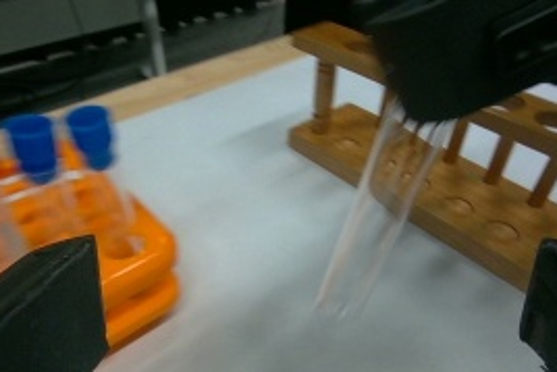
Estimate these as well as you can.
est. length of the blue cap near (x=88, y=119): 2.3 centimeters
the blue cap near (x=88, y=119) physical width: 1.2 centimeters
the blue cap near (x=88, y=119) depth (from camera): 15.7 centimeters
